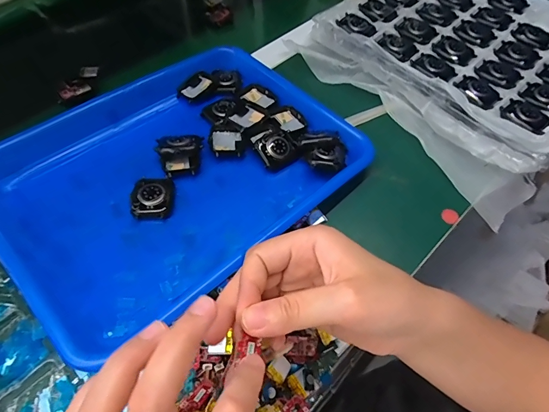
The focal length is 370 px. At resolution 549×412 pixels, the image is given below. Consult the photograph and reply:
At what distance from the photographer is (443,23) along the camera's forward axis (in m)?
0.451

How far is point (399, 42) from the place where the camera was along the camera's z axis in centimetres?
43.6

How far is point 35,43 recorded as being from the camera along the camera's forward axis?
90.5 cm

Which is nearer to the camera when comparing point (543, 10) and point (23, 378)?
point (23, 378)

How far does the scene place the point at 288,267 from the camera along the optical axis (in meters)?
0.223

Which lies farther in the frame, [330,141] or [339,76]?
[339,76]

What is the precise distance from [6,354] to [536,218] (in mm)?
939

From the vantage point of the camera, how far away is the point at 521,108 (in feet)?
1.239

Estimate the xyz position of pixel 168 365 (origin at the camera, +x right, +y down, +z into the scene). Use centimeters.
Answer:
(-4.1, 6.2, 14.3)

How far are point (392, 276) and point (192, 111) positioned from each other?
299mm

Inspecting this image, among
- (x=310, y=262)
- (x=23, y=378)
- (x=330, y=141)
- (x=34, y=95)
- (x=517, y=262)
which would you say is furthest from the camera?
(x=34, y=95)

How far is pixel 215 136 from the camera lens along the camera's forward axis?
1.280 feet

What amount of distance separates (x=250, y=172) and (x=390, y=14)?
0.922 ft

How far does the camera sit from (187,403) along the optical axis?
0.255 meters

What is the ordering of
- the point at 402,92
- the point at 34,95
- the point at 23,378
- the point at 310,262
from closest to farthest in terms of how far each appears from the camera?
1. the point at 310,262
2. the point at 23,378
3. the point at 402,92
4. the point at 34,95

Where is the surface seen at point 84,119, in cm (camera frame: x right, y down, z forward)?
(-20.1, -9.1, 39.1)

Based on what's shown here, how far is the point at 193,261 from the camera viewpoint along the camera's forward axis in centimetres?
31.1

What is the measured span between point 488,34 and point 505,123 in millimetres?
143

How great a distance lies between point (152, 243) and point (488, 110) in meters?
0.356

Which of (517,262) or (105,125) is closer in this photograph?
(105,125)

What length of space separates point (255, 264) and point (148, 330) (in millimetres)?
73

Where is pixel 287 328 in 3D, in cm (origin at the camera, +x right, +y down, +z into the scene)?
(0.6, 6.2, 18.8)

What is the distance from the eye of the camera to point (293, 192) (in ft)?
1.181
